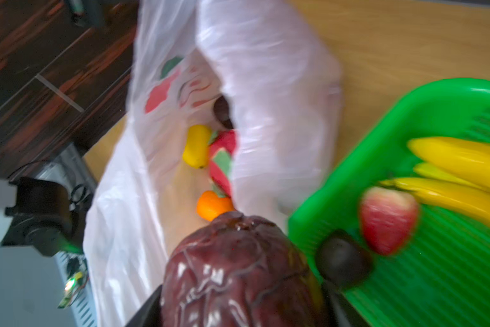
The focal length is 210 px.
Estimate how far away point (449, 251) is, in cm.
24.5
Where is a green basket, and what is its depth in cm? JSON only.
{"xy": [447, 301], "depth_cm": 22.8}
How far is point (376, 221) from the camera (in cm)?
24.7
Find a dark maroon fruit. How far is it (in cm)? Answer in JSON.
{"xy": [238, 314], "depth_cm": 5.9}
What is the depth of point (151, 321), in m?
0.07
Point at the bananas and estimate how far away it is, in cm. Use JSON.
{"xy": [476, 168], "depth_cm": 19.1}
